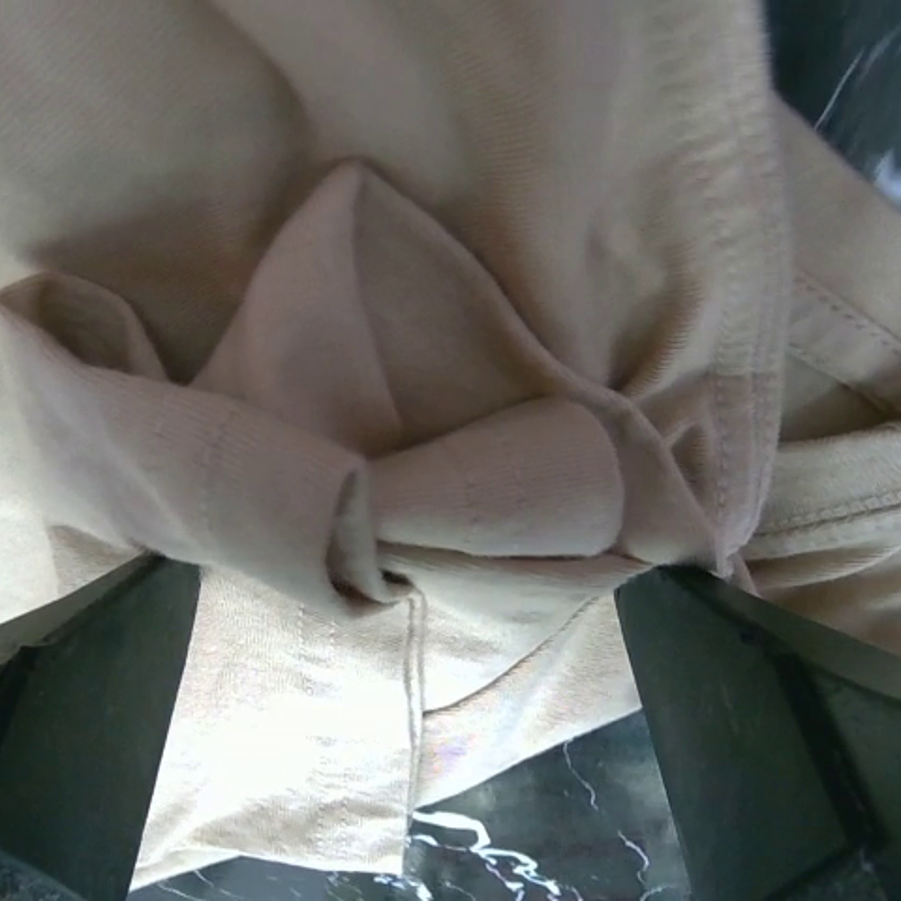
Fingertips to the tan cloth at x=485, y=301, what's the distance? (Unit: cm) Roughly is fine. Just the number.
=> 6
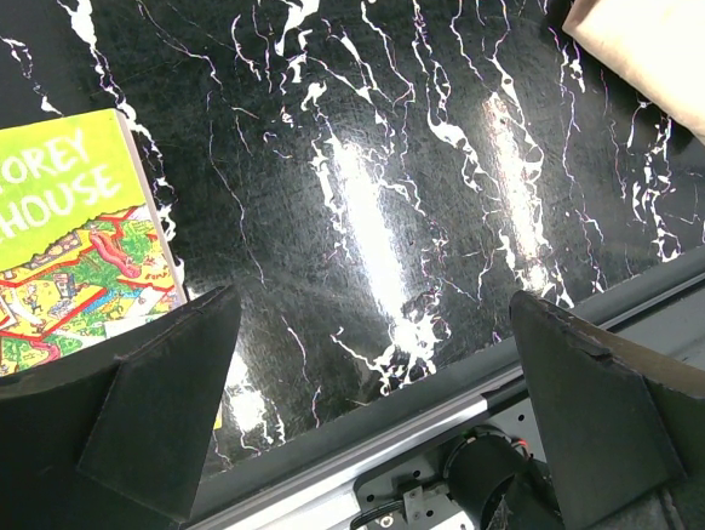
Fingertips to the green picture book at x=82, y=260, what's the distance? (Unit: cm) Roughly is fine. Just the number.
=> 20
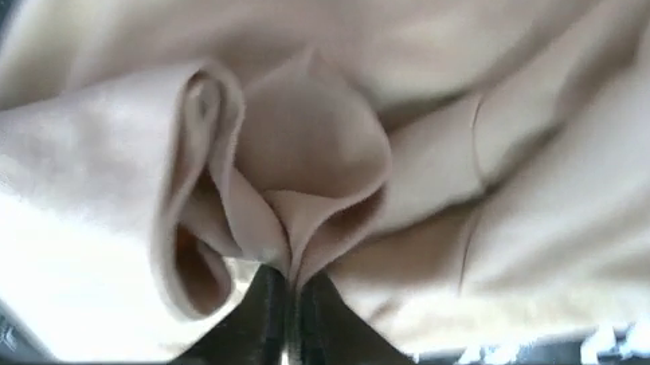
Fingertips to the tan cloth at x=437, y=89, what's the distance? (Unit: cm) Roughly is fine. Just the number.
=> 6
